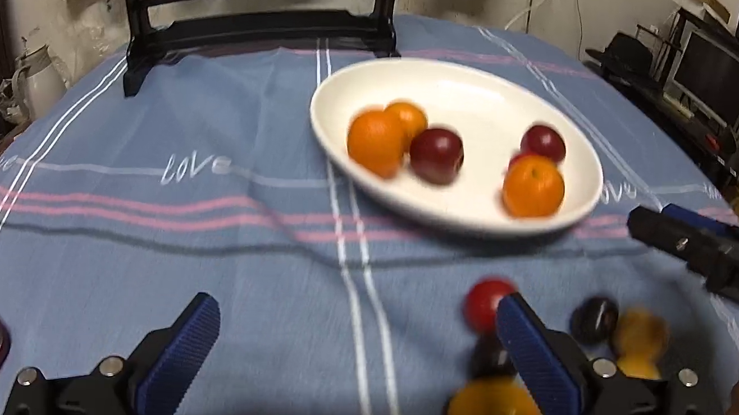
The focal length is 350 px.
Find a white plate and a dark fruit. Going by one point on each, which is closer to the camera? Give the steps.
White plate: pixel (489, 110), depth ≈ 33.7 cm
Dark fruit: pixel (436, 150), depth ≈ 22.3 cm
Depths: 22.3 < 33.7
Answer: dark fruit
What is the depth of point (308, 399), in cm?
13.7
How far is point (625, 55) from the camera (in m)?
0.878
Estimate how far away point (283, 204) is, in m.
0.226
